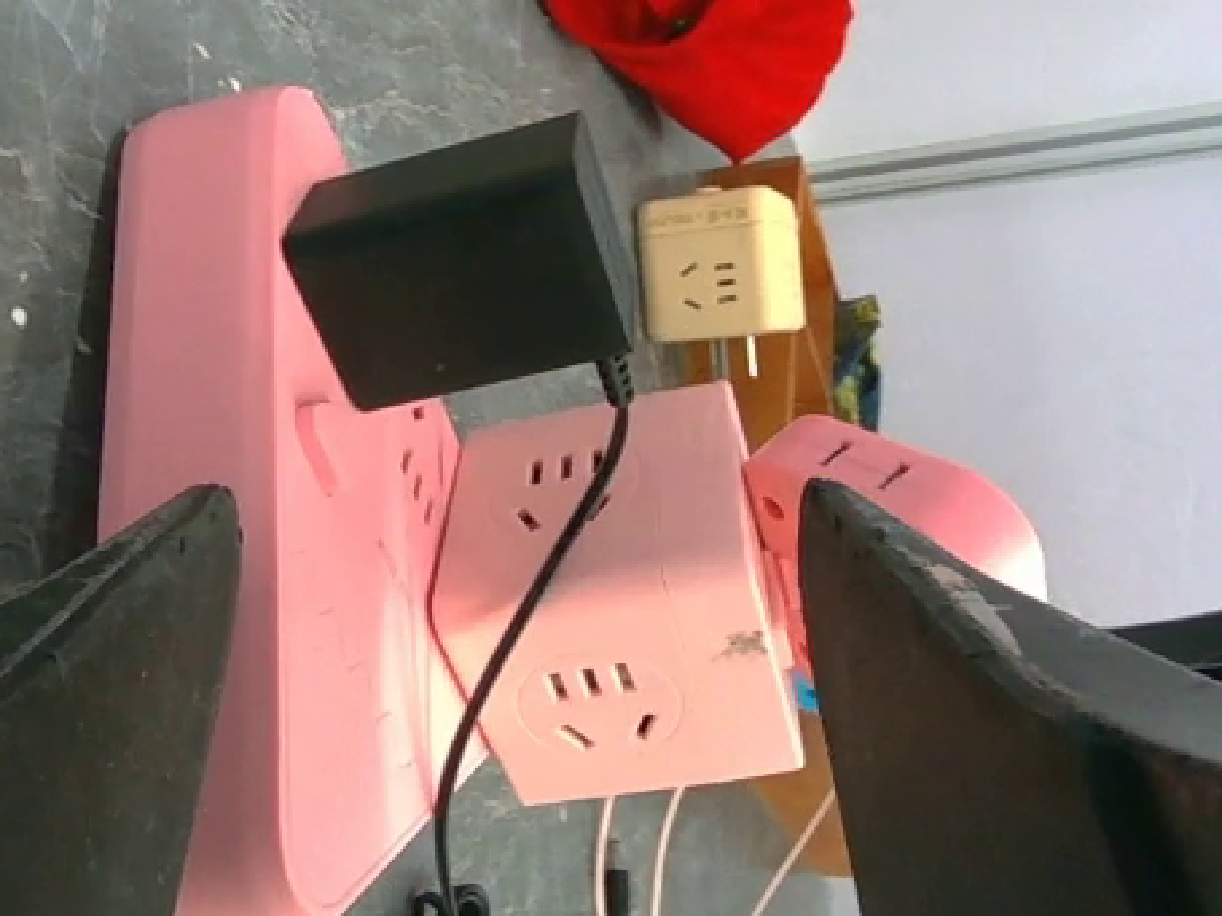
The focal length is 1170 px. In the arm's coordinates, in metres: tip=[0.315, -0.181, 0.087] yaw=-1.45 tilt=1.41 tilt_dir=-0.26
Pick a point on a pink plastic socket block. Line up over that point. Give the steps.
Pink plastic socket block: at (232, 412)
Going straight down, the gripper lands at: (277, 532)
Gap right in the picture ≈ 0.000 m
Gap up in the picture ≈ 0.018 m
Picture right, in the arm's axes = (cos(yaw), sin(yaw)) = (cos(-1.45), sin(-1.45)) = (0.121, -0.993)
Picture up, in the arm's axes = (-sin(yaw), cos(yaw)) = (0.993, 0.121)
Move = gap right * picture right + gap up * picture up = 0.000 * (0.121, -0.993) + 0.018 * (0.993, 0.121) = (0.018, 0.002) m
New position = tip + move = (0.315, -0.181) + (0.018, 0.002) = (0.333, -0.179) m
Length of the move = sqrt(0.018^2 + 0.002^2) = 0.018 m
Lined up before the move (within 0.02 m)? 0.018 < 0.02, so yes
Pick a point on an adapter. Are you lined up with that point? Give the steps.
Adapter: at (723, 278)
Going straight down, the gripper lands at: (277, 532)
Gap right in the picture ≈ 0.287 m
Gap up in the picture ≈ 0.136 m
Picture right, in the arm's axes = (cos(yaw), sin(yaw)) = (cos(-1.45), sin(-1.45)) = (0.121, -0.993)
Picture up, in the arm's axes = (-sin(yaw), cos(yaw)) = (0.993, 0.121)
Move = gap right * picture right + gap up * picture up = 0.287 * (0.121, -0.993) + 0.136 * (0.993, 0.121) = (0.170, -0.269) m
New position = tip + move = (0.315, -0.181) + (0.170, -0.269) = (0.485, -0.450) m
Length of the move = sqrt(0.170^2 + (-0.269)^2) = 0.318 m
Lined up (within 0.02 m)? 0.318 >= 0.02, so no
